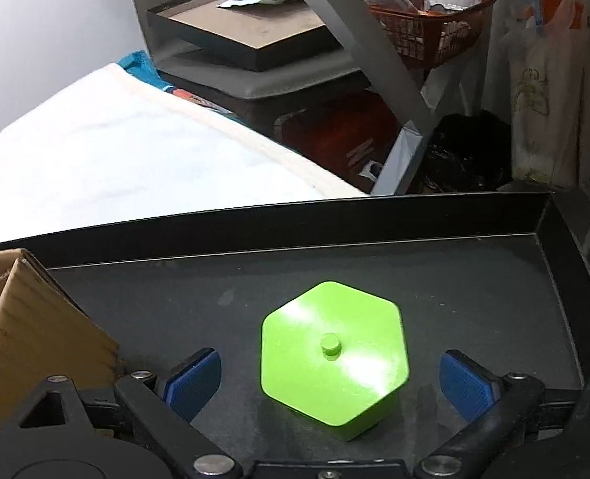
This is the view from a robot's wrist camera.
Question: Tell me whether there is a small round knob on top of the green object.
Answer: Yes, there is.

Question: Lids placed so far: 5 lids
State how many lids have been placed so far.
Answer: 5 lids

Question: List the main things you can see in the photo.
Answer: A green hexagonal object with a knob, a black tray, a brown cardboard box, a white cloth, a reddish basket and a gripper with blue pads.

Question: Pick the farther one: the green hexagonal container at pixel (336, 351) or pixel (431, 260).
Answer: Pixel (431, 260) sits farther back.

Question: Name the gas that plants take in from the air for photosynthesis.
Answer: Carbon dioxide

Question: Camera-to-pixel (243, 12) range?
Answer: Approximately 59.8 cm.

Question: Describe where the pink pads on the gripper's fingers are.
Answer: The pads are blue, not pink, and are on the fingers' inner sides.

